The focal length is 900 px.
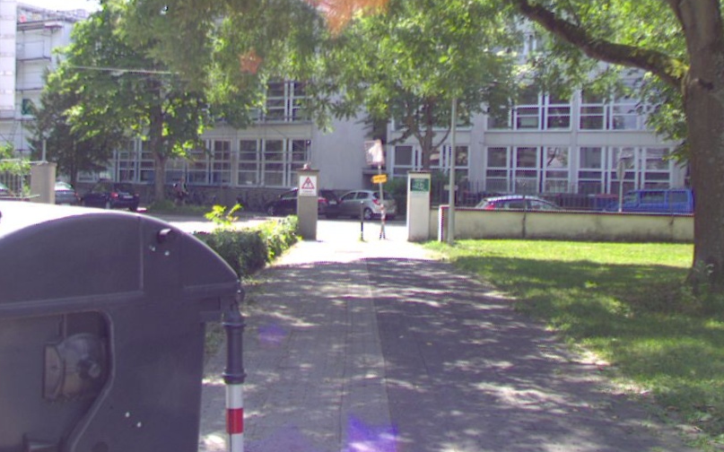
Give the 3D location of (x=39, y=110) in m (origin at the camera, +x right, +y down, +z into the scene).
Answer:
(-18.11, -6.25, 48.19)

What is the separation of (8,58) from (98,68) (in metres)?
17.4

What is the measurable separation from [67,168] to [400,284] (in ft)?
132

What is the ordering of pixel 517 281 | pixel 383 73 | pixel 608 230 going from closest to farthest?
pixel 517 281 → pixel 383 73 → pixel 608 230

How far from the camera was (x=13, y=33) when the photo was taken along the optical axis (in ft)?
77.7

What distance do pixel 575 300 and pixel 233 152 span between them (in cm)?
4483

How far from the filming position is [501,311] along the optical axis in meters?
9.69

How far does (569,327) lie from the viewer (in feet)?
28.6

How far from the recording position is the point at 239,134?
53547 mm

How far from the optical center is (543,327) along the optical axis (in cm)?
873

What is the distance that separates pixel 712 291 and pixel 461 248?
10.2 meters

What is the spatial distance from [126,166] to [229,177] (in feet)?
29.5

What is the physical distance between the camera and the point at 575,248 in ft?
69.3

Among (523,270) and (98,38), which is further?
(98,38)

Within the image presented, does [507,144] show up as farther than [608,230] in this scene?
Yes

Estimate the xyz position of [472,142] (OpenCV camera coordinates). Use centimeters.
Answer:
(652, -497, 5504)

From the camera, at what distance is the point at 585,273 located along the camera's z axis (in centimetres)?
1464

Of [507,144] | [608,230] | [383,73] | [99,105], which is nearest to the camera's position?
[383,73]

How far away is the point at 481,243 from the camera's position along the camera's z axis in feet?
72.1

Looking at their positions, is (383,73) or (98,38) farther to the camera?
(98,38)

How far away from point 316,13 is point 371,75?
758 centimetres

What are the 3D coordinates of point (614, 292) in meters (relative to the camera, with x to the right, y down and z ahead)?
(2.97, 0.76, 11.22)

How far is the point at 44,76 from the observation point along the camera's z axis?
4716 cm
